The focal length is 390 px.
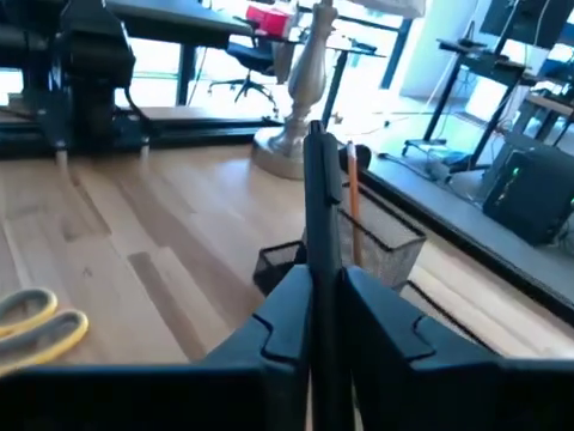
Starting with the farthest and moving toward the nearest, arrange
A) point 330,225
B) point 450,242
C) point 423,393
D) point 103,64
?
1. point 450,242
2. point 103,64
3. point 330,225
4. point 423,393

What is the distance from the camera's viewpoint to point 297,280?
9.3 cm

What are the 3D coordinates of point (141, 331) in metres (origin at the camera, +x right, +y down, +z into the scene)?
(-0.115, 0.092, 0.309)

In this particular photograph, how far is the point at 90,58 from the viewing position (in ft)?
1.513

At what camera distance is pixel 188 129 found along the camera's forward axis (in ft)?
2.089

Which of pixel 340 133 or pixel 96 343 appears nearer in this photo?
pixel 96 343

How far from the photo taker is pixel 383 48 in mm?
4915

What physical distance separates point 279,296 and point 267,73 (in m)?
3.615

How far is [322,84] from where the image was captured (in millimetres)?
584

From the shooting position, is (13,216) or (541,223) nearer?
(13,216)

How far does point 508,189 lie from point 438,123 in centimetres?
136.3

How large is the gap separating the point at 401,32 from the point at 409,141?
207.2cm

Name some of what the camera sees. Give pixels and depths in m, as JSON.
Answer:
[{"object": "pen", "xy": [313, 180], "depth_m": 0.122}, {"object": "pencil", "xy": [354, 205], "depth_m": 0.383}]

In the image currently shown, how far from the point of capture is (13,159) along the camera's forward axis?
1.544 feet

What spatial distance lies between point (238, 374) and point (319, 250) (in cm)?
7.4

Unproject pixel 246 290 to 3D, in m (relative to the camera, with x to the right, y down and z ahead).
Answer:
(-0.038, 0.072, 0.376)

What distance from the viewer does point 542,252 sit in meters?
2.599

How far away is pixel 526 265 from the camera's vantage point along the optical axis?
238.3 cm
